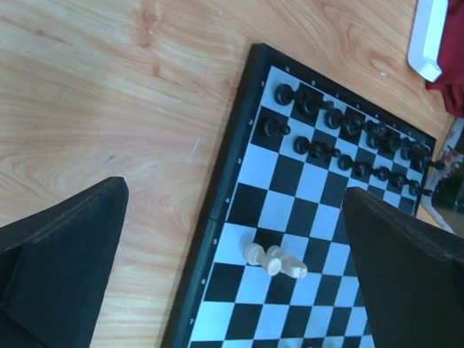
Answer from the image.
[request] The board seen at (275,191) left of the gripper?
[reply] No
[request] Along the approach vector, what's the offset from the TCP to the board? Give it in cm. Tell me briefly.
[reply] Roughly 9.2 centimeters.
